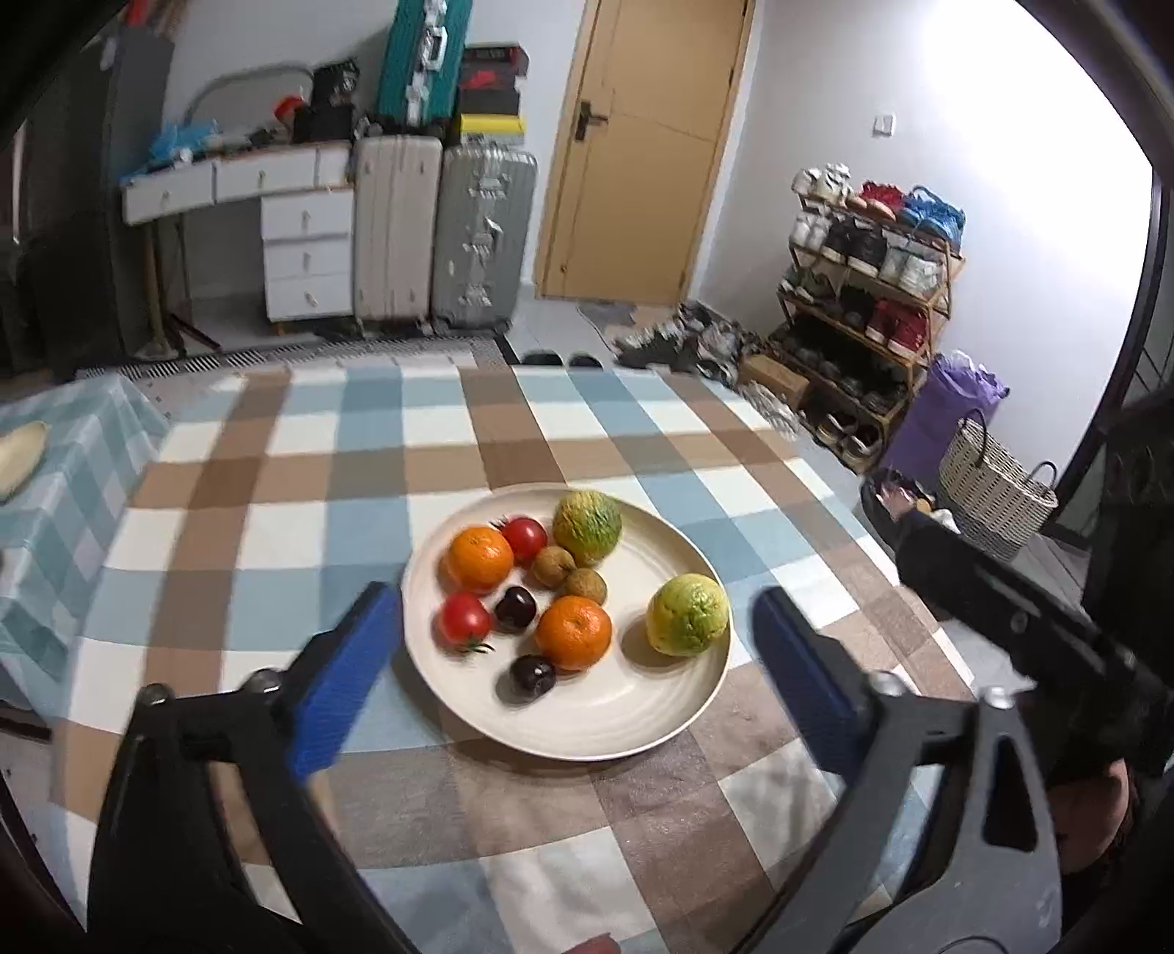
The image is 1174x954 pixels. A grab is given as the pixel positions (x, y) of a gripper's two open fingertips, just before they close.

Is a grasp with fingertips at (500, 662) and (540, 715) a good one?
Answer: Yes

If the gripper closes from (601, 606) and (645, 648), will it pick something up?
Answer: No

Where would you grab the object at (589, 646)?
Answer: [[487, 687], [619, 634]]

